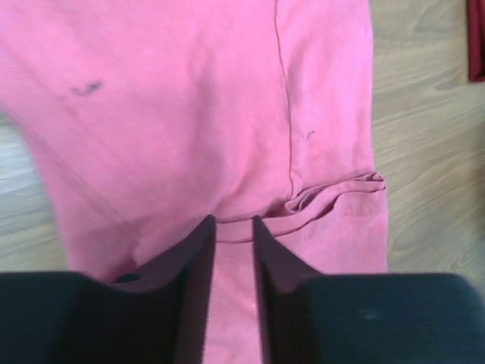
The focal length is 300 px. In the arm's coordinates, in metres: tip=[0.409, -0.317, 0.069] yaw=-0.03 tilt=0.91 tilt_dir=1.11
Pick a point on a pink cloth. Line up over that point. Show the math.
Pink cloth: at (164, 114)
Going straight down, the gripper lands at: (199, 205)
Gap right in the picture ≈ -0.022 m
Gap up in the picture ≈ 0.057 m
Picture right, in the arm's axes = (cos(yaw), sin(yaw)) = (cos(-0.03), sin(-0.03)) = (1.000, -0.030)
Picture up, in the arm's axes = (-sin(yaw), cos(yaw)) = (0.030, 1.000)
Move = gap right × picture right + gap up × picture up = -0.022 × (1.000, -0.030) + 0.057 × (0.030, 1.000) = (-0.020, 0.058) m
Goal = tip + move = (0.409, -0.317) + (-0.020, 0.058) = (0.389, -0.259) m
Length of the move = √((-0.020)² + 0.058²) = 0.061 m
Lined up already (within 0.02 m)? 0.061 ≥ 0.02, so no
